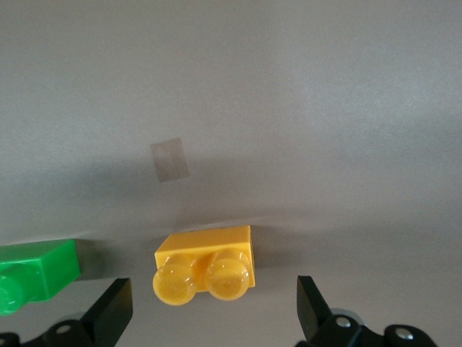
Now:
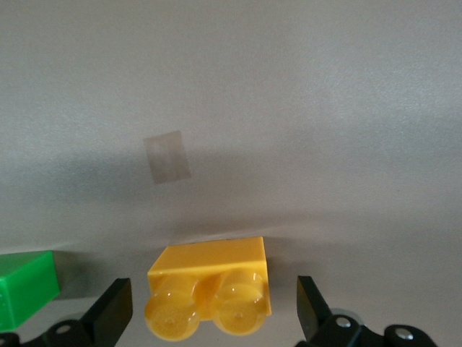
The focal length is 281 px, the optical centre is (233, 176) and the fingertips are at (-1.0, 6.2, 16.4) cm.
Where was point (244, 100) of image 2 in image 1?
[232, 112]
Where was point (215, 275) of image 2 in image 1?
[209, 254]
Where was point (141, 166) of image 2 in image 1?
[147, 167]
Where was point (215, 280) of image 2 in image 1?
[209, 258]
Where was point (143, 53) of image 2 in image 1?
[148, 74]
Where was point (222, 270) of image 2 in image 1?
[214, 250]
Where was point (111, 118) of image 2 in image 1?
[123, 127]
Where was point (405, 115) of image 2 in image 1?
[366, 123]
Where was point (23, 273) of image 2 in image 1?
[52, 256]
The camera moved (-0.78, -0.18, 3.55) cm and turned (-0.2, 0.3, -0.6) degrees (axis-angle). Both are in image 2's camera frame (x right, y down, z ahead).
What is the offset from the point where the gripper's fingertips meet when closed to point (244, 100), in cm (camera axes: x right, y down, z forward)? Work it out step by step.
In image 1: (232, 112)
Lens distortion: small
With the camera's turn undone = (232, 112) rotated by (0.2, -0.3, 0.6) degrees = (231, 111)
Shift in x = 231 - 244 = -13 px
Pixels from centre = 231 - 233 = -2 px
Depth = (focal length · move right - pixels from centre · move ahead) / shift = (281 · (-0.78) - (-2) · 3.55) / (-13) = (-219.18 - (-7.1)) / (-13) = -212.08 / (-13) = 16.3 cm
Right of the camera = (x - centre x) · depth / focal length = (244 - 233) · 16.3 / 281 = 0.6 cm
Down from the camera = (y - centre y) · depth / focal length = (100 - 176) · 16.3 / 281 = -4.4 cm
Offset = (right, down, depth) - fingertips = (0.6, -4.4, 16.3) - (-1.0, 6.2, 16.4) = (1.6, -10.6, -0.1) cm
Is that point where the fingertips would close? no
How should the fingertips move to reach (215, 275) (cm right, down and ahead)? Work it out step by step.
In image 1: (209, 254)
Lens distortion: small
With the camera's turn undone = (209, 254) rotated by (0.2, -0.3, 0.6) degrees = (207, 253)
Shift in y = 253 - 275 = -22 px
Pixels from centre = 253 - 176 = 77 px
Depth = (focal length · move down - pixels from centre · move ahead) / shift = (281 · (-0.18) - 77 · 3.55) / (-22) = (-50.58 - 273.35) / (-22) = -323.93 / (-22) = 14.7 cm
Right of the camera = (x - centre x) · depth / focal length = (215 - 233) · 14.7 / 281 = -0.9 cm
Down from the camera = (y - centre y) · depth / focal length = (275 - 176) · 14.7 / 281 = 5.2 cm
Offset = (right, down, depth) - fingertips = (-0.9, 5.2, 14.7) - (-1.0, 6.2, 16.4) = (0.1, -1.0, -1.7) cm
Is that point where the fingertips would close? maybe
